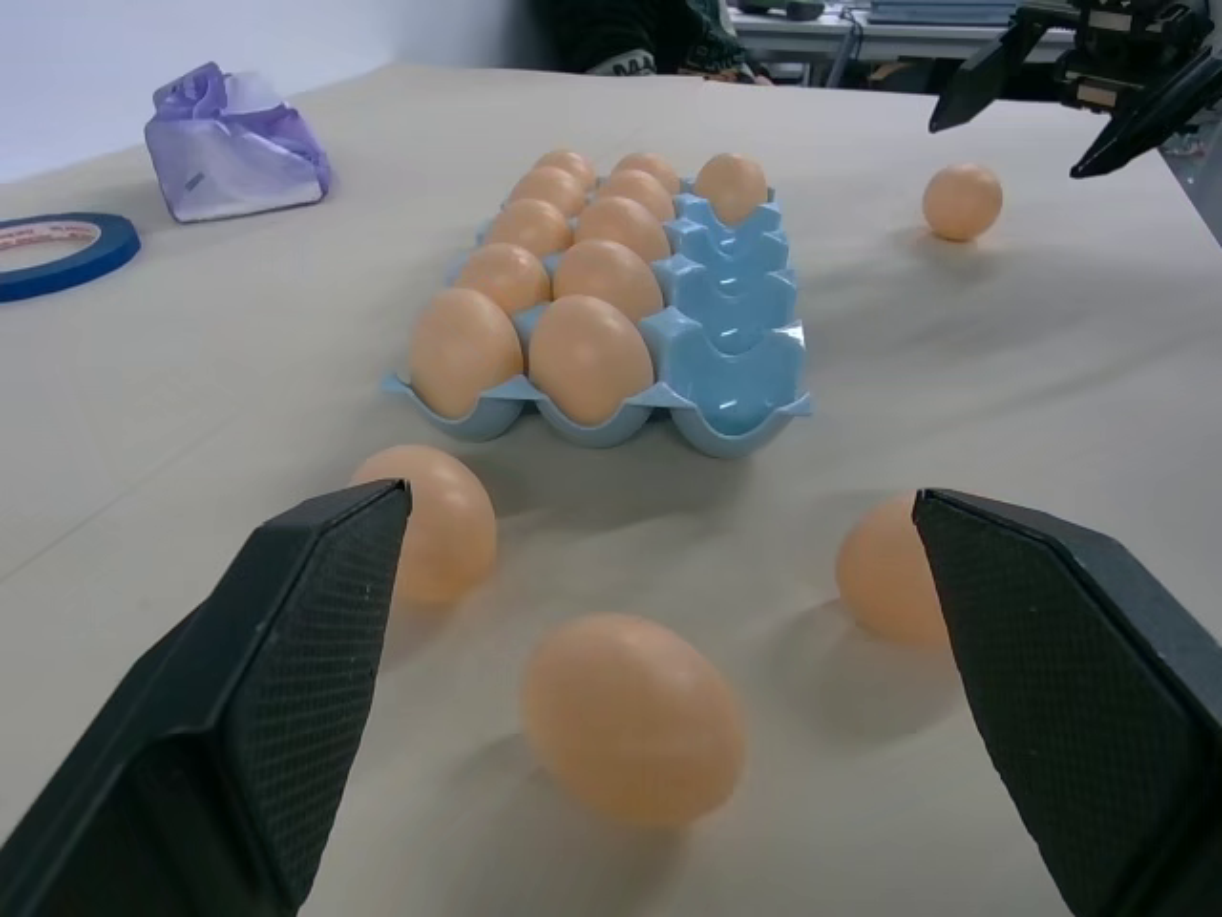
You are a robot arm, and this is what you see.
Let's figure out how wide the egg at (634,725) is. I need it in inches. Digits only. 1.8
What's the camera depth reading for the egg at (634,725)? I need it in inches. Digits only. 5.5
